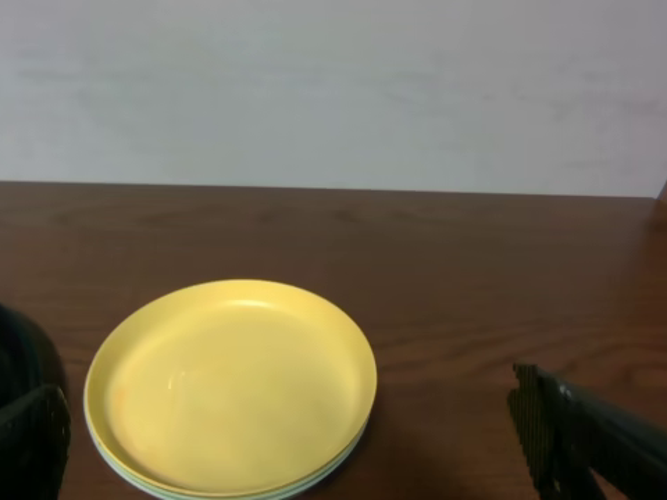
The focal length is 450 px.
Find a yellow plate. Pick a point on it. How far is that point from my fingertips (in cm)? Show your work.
Where the fingertips would meet: pixel (277, 413), depth: about 9.5 cm
Yellow plate: pixel (231, 384), depth: about 30.9 cm
Ahead = object depth - fingertip depth = 30.9 - 9.5 = 21.4 cm
Right of the fingertips: about -3.2 cm
Down from the fingertips: about 5.8 cm
Distance = sqrt(ahead^2 + right^2 + down^2) = sqrt(21.4^2 + (-3.2)^2 + 5.8^2) = 22.4 cm
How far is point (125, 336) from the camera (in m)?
0.319
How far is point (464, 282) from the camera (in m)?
0.437
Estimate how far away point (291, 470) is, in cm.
25.6
